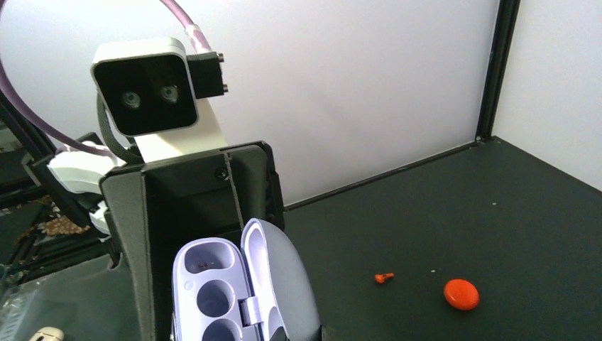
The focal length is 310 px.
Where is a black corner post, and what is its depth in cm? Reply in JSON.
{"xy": [488, 101], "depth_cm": 82.3}
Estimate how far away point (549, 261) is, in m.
0.521
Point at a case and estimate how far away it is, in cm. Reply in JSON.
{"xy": [243, 294], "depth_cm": 11.1}
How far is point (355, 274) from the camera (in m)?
0.568
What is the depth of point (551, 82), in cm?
67.1
